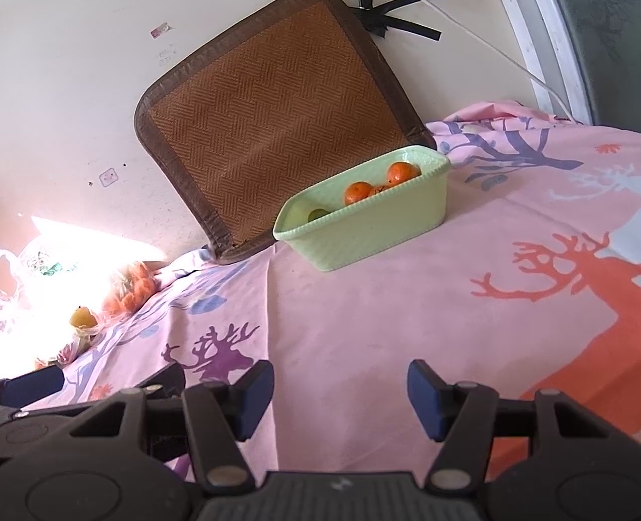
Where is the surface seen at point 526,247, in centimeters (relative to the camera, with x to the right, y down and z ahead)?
(14.5, -1.0, 24.0)

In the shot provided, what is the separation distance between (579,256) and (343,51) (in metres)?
0.460

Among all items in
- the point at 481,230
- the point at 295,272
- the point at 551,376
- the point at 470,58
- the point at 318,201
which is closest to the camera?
the point at 551,376

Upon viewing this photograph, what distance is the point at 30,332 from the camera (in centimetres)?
50.2

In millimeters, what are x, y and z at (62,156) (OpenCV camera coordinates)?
(-464, -191, 544)

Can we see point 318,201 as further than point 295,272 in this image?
Yes

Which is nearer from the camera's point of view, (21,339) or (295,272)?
(295,272)

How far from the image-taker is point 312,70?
52.2 centimetres

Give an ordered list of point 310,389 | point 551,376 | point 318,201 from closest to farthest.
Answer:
point 551,376, point 310,389, point 318,201

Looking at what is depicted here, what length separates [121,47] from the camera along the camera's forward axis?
48.9cm

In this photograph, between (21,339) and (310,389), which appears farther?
(21,339)

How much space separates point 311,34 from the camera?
1.639 feet

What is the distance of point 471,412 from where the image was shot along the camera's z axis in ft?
0.248

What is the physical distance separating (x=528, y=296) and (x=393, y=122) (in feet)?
1.400

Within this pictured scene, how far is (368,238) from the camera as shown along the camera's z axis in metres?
0.327

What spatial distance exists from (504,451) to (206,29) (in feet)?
2.077

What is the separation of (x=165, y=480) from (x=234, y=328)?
290mm

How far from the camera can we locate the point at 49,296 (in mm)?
533

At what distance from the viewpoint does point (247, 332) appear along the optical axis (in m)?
0.318

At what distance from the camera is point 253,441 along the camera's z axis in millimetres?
200

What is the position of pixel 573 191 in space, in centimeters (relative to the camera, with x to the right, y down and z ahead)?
(21.8, -6.3, 27.1)

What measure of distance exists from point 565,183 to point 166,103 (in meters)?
0.551
